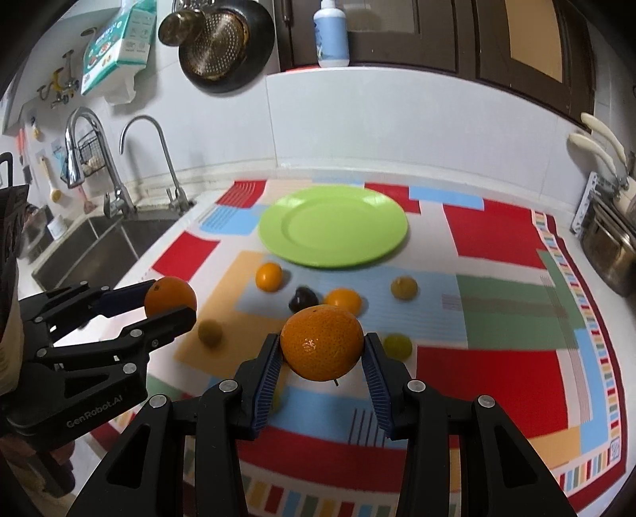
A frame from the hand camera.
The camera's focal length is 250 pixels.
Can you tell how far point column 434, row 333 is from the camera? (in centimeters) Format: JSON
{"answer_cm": 22.2}
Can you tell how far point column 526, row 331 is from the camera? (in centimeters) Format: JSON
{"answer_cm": 20.3}
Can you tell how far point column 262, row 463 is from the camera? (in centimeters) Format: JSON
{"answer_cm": 14.4}
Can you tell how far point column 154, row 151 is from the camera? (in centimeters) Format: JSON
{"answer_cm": 50.3}
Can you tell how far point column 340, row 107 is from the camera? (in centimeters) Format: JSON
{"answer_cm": 37.1}
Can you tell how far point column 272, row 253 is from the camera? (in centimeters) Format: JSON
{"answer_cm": 30.1}
